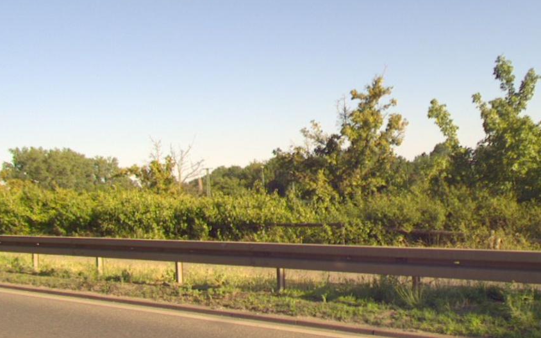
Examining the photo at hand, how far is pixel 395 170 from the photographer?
15946 mm

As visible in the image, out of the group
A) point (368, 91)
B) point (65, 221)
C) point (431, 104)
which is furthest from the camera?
point (65, 221)

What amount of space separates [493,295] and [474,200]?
4260mm

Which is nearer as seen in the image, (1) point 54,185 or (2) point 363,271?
(2) point 363,271

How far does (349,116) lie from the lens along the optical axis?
48.0ft

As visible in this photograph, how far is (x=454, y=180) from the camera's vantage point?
13416 mm

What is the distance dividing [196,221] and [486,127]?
279 inches

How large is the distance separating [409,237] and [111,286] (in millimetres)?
5380

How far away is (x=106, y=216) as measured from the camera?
17468mm

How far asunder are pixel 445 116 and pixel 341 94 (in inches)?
139

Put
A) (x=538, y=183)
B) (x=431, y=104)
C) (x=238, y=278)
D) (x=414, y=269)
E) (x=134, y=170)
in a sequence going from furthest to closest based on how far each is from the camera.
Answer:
(x=134, y=170), (x=431, y=104), (x=538, y=183), (x=238, y=278), (x=414, y=269)

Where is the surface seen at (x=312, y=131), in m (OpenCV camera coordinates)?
(1.06, -0.88, 15.61)

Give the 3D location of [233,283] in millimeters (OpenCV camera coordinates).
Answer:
(-528, 1638, 9395)

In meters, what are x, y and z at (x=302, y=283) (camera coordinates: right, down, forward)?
(0.48, 1.65, 9.42)

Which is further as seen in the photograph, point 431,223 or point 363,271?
point 431,223

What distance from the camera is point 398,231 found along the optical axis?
11.8 metres

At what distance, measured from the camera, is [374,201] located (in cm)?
1471

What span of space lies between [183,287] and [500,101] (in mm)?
8251

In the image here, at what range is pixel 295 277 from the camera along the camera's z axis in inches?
411

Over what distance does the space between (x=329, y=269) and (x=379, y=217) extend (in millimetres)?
4909

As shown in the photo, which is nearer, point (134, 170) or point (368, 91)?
point (368, 91)

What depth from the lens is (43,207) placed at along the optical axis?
20834 millimetres

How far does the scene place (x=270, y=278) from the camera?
29.4 ft
